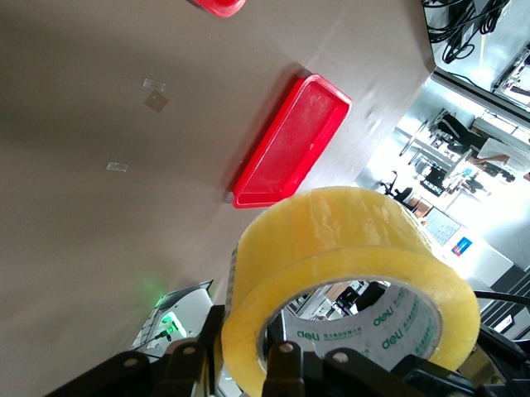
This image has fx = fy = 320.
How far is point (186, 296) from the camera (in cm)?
87.1
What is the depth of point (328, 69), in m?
0.701
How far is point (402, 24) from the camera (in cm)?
80.7
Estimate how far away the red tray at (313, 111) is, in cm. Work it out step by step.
Physical size ≈ 34.0 cm
Edges: (249, 207), (331, 84)
Size in pixels = √((331 − 249)² + (207 − 84)²) = 148 px
Distance = focal length × physical size / size in pixels = 320 × 34.0 / 148 = 73.5 cm
